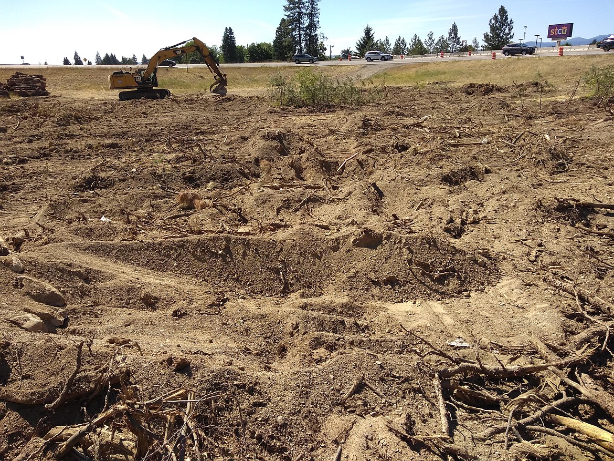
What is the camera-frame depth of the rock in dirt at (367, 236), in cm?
482.8
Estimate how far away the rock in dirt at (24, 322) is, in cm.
340.2
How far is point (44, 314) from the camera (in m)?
3.64
